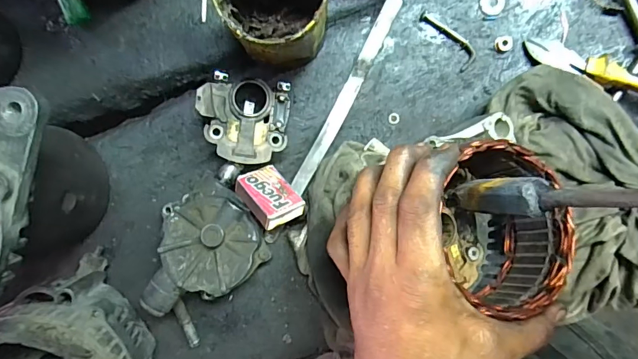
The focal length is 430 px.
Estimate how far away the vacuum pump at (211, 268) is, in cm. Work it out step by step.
Opposite edges: (242, 203), (148, 312)
Actual size ~ 12.5 cm
Apparent size = sqrt((242 - 148)**2 + (312 - 203)**2) = 144 px
Depth = focal length * actual size / apparent size = 430 * 12.5 / 144 = 37.3 cm
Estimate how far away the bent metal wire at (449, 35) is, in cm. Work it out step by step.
Opposite edges: (424, 11), (468, 68)
Actual size ~ 6.2 cm
Apparent size = sqrt((468 - 424)**2 + (68 - 11)**2) = 72 px
Depth = focal length * actual size / apparent size = 430 * 6.2 / 72 = 37.0 cm
